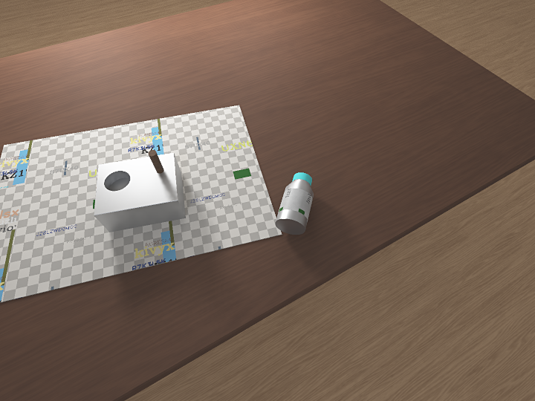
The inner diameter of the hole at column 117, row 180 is 3.7 cm.
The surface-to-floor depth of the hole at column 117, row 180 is 1.8 cm.
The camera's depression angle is 57 deg.
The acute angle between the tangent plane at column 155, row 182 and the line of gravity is 90 deg.
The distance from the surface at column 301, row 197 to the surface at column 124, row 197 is 24.9 cm.
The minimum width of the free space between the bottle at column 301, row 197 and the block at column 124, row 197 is 13.8 cm.
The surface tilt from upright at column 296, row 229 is 0 deg.
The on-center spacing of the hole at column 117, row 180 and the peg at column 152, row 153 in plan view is 6.1 cm.
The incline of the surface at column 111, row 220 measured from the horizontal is 90 deg.
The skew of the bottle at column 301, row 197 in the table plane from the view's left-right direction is 75 deg.
